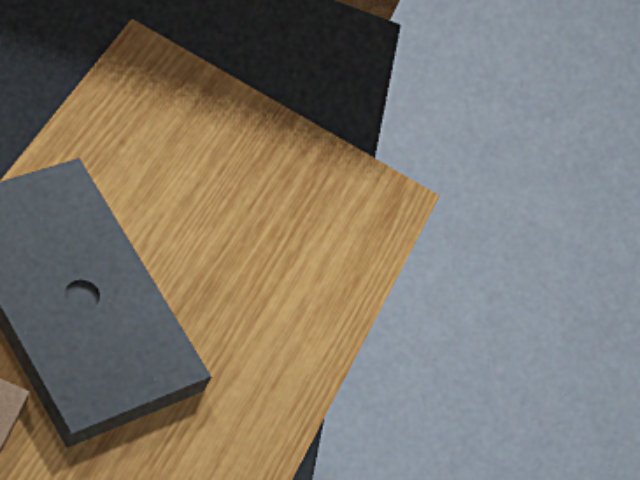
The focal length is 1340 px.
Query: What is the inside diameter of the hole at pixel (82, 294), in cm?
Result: 2.5
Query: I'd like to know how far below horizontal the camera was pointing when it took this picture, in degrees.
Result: 51
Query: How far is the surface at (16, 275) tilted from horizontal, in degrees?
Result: 0
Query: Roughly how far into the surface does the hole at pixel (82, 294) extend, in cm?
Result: 0.5
